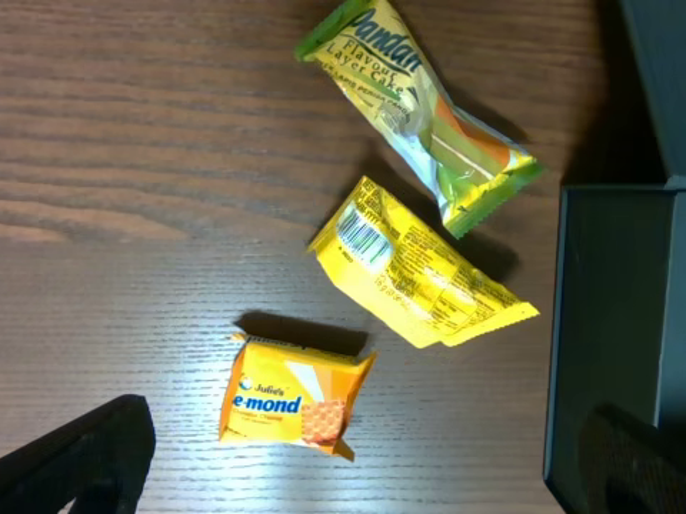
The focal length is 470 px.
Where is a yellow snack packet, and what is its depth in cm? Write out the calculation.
Pixel: (392, 264)
Endpoints: (333, 217), (482, 333)
Size in the image = sqrt((482 - 333)^2 + (333 - 217)^2) = 189 px
Real size: about 9.4 cm
Depth = focal length * real size / size in the image = 470 * 9.4 / 189 = 23.4 cm
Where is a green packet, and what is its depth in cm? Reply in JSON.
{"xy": [470, 164], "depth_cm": 21.1}
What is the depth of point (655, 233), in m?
0.189
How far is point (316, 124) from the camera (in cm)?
23.4
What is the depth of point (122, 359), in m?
0.246
